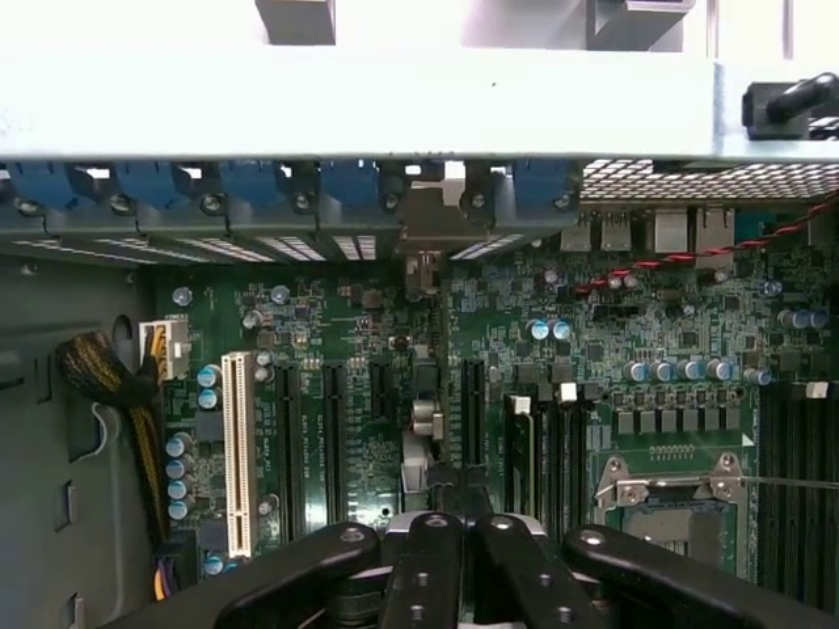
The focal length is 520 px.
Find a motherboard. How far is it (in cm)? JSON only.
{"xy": [610, 405], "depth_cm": 23.8}
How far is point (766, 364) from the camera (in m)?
0.243
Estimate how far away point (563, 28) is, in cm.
24.7
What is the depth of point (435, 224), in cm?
12.5
